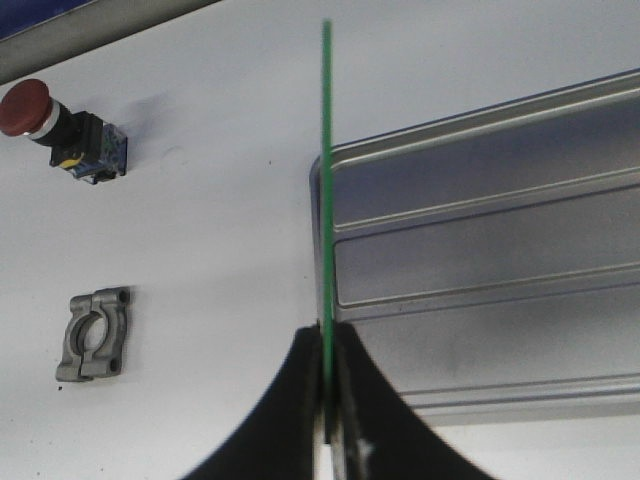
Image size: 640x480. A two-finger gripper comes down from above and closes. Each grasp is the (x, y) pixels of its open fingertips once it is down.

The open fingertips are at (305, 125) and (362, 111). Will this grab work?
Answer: Yes

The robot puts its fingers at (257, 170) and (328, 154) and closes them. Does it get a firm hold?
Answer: No

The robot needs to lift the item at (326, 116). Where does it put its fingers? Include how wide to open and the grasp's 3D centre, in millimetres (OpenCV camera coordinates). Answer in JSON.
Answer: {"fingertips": [[309, 127], [360, 112]], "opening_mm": 29, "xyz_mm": [10, -59, 270]}

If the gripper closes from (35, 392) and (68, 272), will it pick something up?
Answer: No

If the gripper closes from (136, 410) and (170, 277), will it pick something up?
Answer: No

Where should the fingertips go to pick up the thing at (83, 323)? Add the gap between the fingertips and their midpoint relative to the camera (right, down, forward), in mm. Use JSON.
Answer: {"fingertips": [[60, 339], [139, 333]], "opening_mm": 62, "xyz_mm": [-137, 68, 312]}

